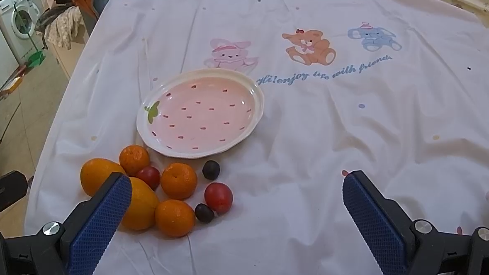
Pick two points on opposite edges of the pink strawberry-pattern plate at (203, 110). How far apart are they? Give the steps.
True span ≈ 19.9 cm
Opposite edges: (136, 126), (264, 101)
Span in the image = sqrt((264 - 136)^2 + (126 - 101)^2) = 130 px
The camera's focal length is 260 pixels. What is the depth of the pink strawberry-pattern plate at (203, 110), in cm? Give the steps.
Distance = focal length * true span / span in the image = 260 * 19.9 / 130 = 39.8 cm
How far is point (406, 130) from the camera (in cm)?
30.5
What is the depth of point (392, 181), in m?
0.257
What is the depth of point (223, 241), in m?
0.229
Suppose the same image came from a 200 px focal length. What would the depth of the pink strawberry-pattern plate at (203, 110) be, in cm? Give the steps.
Distance = focal length * true span / span in the image = 200 * 19.9 / 130 = 30.6 cm
